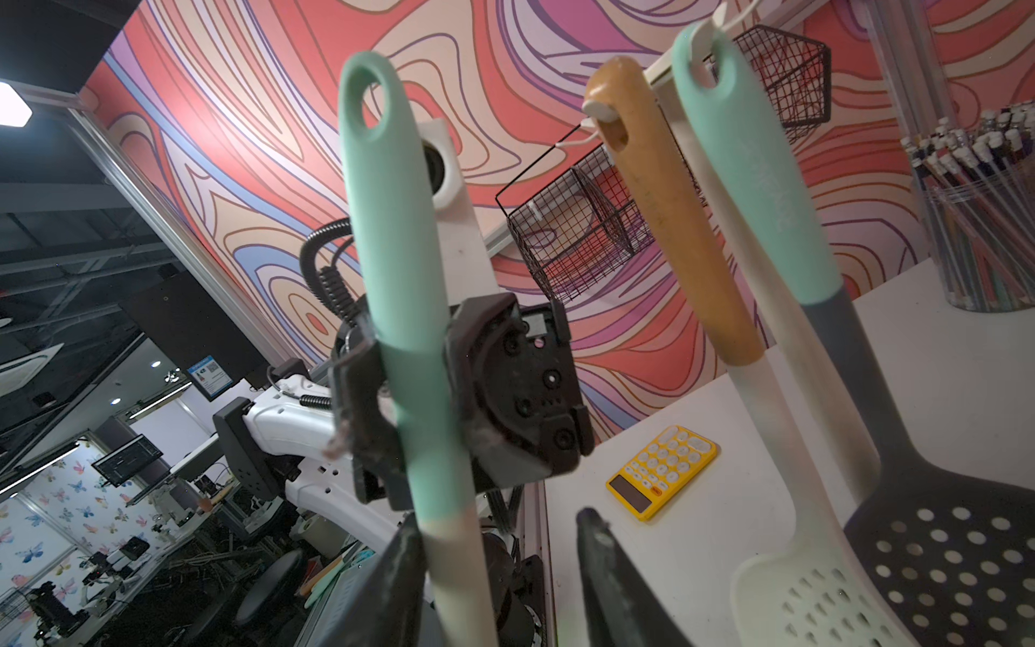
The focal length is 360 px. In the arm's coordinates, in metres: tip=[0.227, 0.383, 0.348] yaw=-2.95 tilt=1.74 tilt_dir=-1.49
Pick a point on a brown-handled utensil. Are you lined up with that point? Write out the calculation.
Brown-handled utensil: at (671, 223)
Where the gripper would land if it went straight down: (502, 529)
Offset right in the picture: about 0.093 m
Offset up in the picture: about 0.063 m
Picture right, in the arm's axes = (cos(yaw), sin(yaw)) = (cos(-2.95), sin(-2.95)) = (-0.982, -0.190)
Picture up, in the arm's axes = (-sin(yaw), cos(yaw)) = (0.190, -0.982)
Move = offset right * picture right + offset up * picture up = 0.093 * (-0.982, -0.190) + 0.063 * (0.190, -0.982) = (-0.079, -0.080) m
Target = tip + move = (0.227, 0.383) + (-0.079, -0.080) = (0.148, 0.303) m
Distance to move = sqrt((-0.079)^2 + (-0.080)^2) = 0.112 m
Lined up (within 0.02 m)? 0.112 >= 0.02, so no
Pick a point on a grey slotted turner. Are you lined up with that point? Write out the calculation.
Grey slotted turner: at (757, 184)
Where the gripper would land if it went straight down: (502, 529)
Offset right in the picture: about 0.116 m
Offset up in the picture: about 0.049 m
Picture right, in the arm's axes = (cos(yaw), sin(yaw)) = (cos(-2.95), sin(-2.95)) = (-0.982, -0.190)
Picture up, in the arm's axes = (-sin(yaw), cos(yaw)) = (0.190, -0.982)
Move = offset right * picture right + offset up * picture up = 0.116 * (-0.982, -0.190) + 0.049 * (0.190, -0.982) = (-0.105, -0.070) m
Target = tip + move = (0.227, 0.383) + (-0.105, -0.070) = (0.122, 0.313) m
Distance to move = sqrt((-0.105)^2 + (-0.070)^2) = 0.126 m
Lined up (within 0.02 m)? 0.126 >= 0.02, so no
